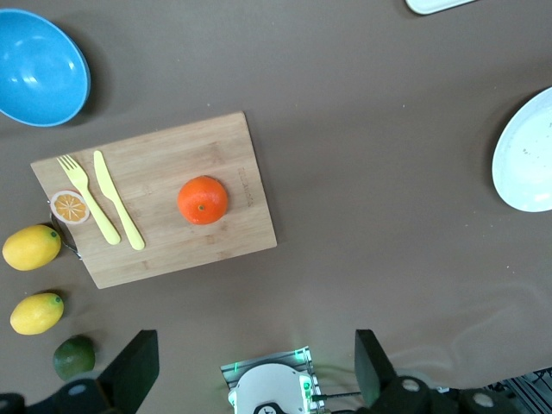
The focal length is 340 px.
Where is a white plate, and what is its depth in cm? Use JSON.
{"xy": [526, 154], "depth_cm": 58.7}
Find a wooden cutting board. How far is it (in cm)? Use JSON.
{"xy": [216, 147], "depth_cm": 51.7}
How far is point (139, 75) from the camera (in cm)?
47.8
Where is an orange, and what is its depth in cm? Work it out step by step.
Pixel: (203, 199)
Edges: (177, 200), (228, 200)
Apparent size = 228 - 177 = 51 px
Physical size ~ 7.6 cm
Depth = focal length * physical size / apparent size = 340 * 7.6 / 51 = 50.7 cm
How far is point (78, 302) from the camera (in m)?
0.61
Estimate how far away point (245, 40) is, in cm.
47.5
